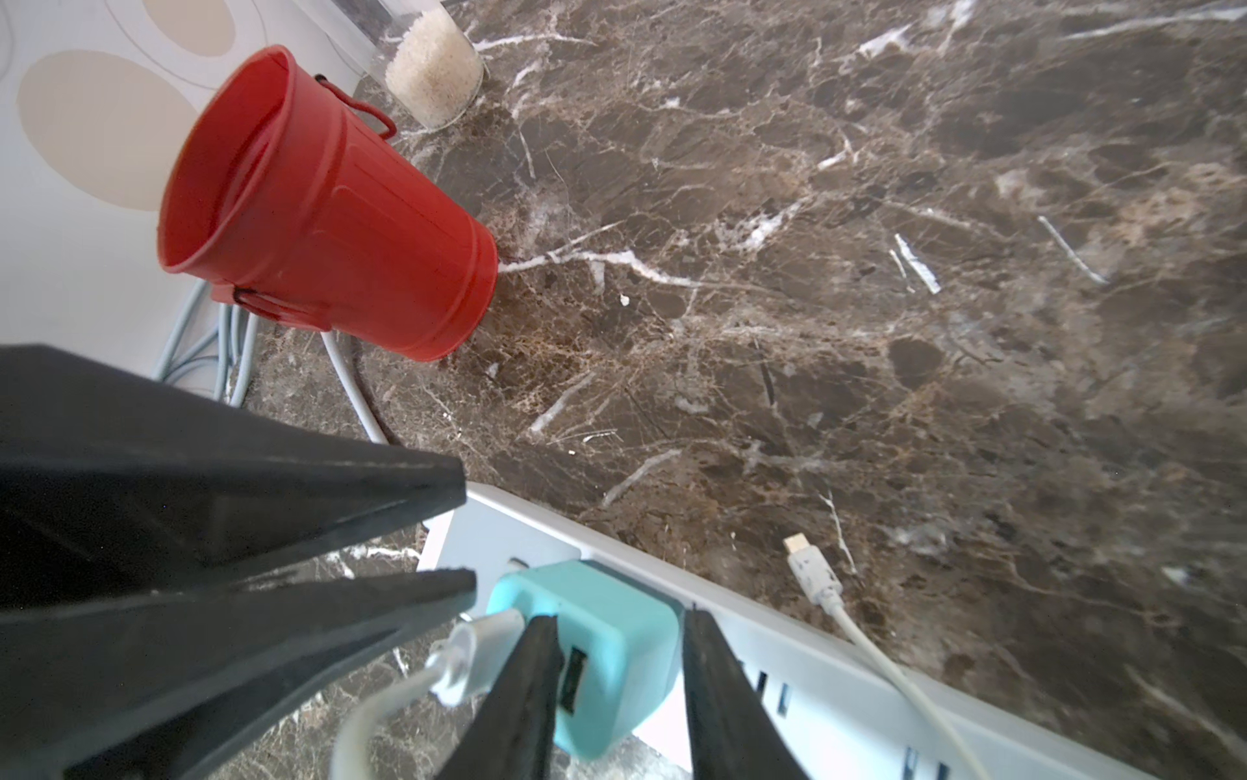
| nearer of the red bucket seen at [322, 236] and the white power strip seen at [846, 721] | the white power strip |
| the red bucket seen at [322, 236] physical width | 0.09m |
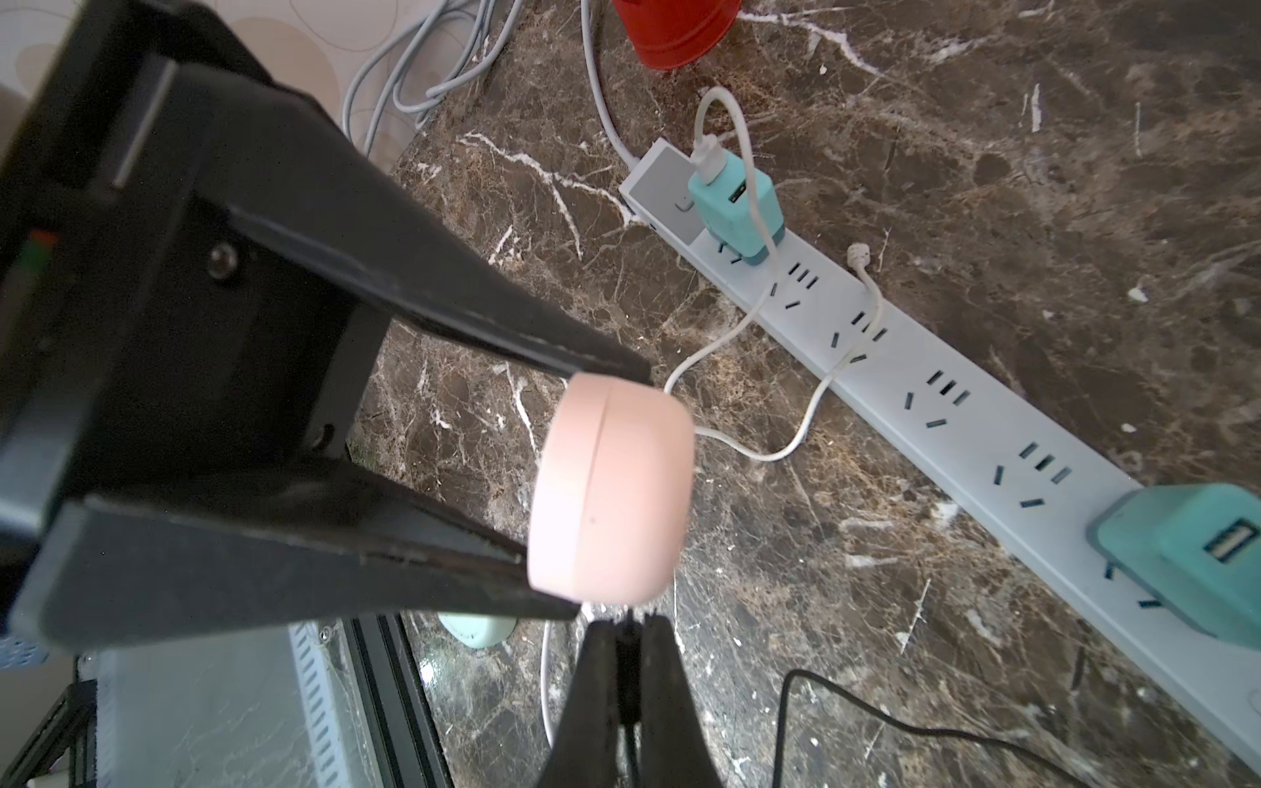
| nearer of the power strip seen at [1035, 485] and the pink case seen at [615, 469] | the pink case |
